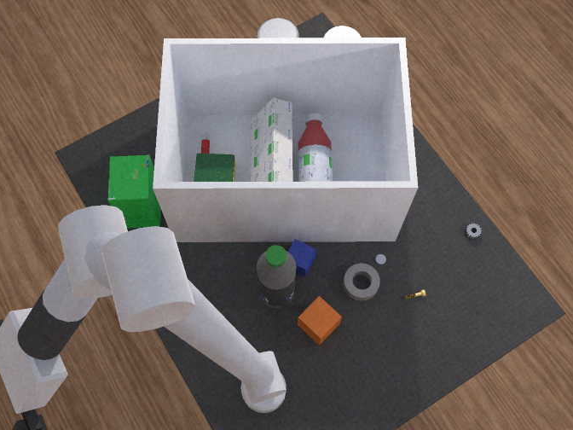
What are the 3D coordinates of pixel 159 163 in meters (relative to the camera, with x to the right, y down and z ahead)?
(-0.185, -0.075, 1.022)

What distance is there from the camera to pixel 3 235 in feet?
6.742

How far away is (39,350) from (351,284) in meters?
0.638

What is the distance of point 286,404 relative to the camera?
1.106 metres

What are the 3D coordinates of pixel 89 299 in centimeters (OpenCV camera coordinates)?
(-16.3, 7.0, 57.7)

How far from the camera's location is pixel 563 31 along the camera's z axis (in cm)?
234.6

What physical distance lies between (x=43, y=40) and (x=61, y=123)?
1.079 ft

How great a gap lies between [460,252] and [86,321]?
45.77 inches

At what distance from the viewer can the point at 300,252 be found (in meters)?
1.161

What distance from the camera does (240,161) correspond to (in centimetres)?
126.6

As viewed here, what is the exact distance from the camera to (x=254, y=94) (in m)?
1.238

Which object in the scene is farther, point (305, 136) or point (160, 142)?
point (305, 136)

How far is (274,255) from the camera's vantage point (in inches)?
39.79

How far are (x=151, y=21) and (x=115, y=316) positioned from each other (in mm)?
1011

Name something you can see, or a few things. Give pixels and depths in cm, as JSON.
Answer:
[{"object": "box", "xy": [134, 190], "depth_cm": 111.4}, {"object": "block", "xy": [319, 320], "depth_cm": 110.8}]

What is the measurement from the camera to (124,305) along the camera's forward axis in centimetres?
47.2

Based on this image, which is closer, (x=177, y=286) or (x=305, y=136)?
(x=177, y=286)

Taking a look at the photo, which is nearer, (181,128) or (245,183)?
(245,183)
